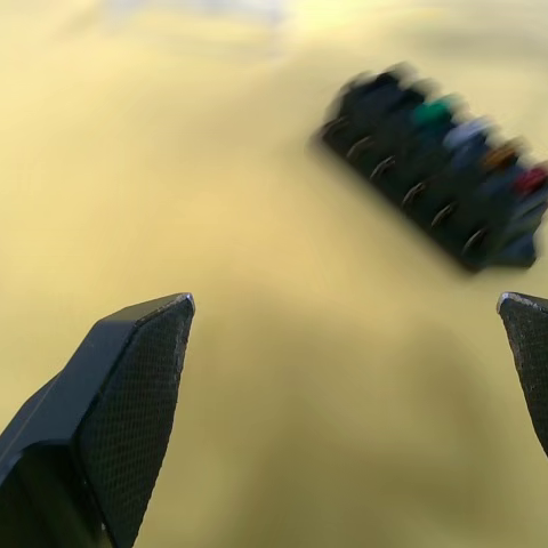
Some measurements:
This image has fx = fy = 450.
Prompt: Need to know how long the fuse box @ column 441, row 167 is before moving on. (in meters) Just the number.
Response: 0.100

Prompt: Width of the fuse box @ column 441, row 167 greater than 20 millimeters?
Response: Yes

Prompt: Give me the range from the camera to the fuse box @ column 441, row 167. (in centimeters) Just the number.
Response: 17.1

